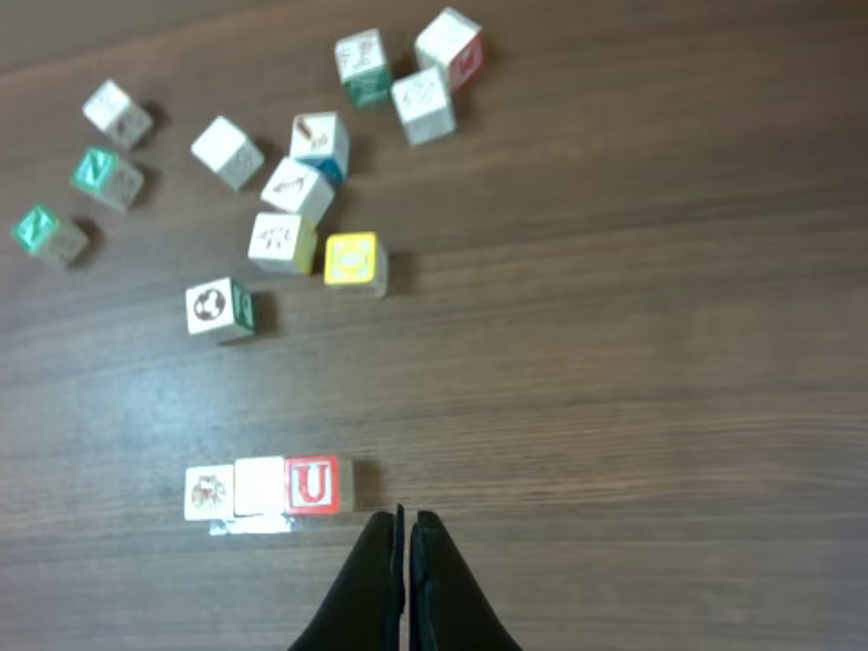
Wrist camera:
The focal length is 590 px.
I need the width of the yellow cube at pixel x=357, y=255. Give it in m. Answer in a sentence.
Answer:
The real width of the yellow cube at pixel x=357, y=255 is roughly 0.035 metres.
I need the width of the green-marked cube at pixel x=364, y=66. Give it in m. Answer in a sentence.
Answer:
The real width of the green-marked cube at pixel x=364, y=66 is roughly 0.032 metres.
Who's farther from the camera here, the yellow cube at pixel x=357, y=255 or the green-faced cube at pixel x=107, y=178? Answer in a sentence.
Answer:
Of the yellow cube at pixel x=357, y=255 and the green-faced cube at pixel x=107, y=178, the one farther from the camera is the green-faced cube.
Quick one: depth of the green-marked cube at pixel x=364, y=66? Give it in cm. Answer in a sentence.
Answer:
The green-marked cube at pixel x=364, y=66 sits 37.8 centimetres from the camera.
